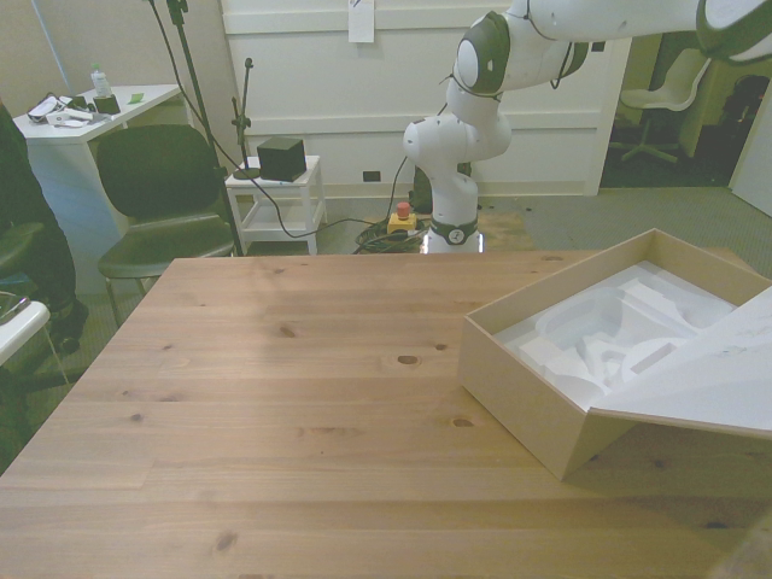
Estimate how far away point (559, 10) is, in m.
0.605
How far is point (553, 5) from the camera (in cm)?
61.1
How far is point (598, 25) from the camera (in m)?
0.586
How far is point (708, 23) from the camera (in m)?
0.430
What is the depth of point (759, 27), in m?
0.397
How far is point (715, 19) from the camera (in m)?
0.423
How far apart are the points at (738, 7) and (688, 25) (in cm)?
19.3
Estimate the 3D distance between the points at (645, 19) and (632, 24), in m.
0.015
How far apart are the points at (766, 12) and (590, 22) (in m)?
0.233
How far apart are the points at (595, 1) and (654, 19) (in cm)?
7.6
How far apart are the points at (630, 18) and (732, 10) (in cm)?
19.0
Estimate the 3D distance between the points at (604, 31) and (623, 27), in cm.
2.0
